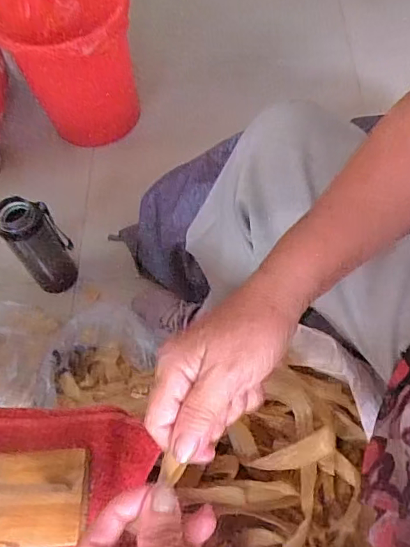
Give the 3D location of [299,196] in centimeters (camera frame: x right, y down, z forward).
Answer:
(8.9, -7.3, 47.0)

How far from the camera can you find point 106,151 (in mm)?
1083

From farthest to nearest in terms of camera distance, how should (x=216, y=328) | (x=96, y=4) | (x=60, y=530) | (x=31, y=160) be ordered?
(x=31, y=160) → (x=96, y=4) → (x=60, y=530) → (x=216, y=328)

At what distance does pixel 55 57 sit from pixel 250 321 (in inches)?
28.89

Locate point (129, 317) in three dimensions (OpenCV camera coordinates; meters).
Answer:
(-0.115, 0.068, 0.778)

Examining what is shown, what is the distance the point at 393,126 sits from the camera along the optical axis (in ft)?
1.060

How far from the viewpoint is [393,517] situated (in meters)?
0.374

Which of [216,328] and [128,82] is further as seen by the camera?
[128,82]

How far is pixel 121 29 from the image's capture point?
0.872m

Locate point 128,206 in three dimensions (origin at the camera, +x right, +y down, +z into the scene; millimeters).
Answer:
(-168, -147, 1118)

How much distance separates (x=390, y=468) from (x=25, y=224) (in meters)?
0.600

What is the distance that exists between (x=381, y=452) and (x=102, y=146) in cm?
86.5

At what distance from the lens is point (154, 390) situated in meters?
0.295

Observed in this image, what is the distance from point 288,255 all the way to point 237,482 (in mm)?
309

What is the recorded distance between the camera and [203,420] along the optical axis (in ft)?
0.938

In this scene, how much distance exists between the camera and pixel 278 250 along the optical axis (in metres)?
0.315

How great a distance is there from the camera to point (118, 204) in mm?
1114

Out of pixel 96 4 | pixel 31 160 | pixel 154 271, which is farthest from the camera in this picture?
pixel 31 160

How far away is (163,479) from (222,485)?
267 mm

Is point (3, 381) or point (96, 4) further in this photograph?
point (96, 4)

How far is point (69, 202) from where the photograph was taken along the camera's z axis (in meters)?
1.082

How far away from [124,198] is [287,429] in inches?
27.61

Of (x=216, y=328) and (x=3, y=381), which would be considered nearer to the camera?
(x=216, y=328)
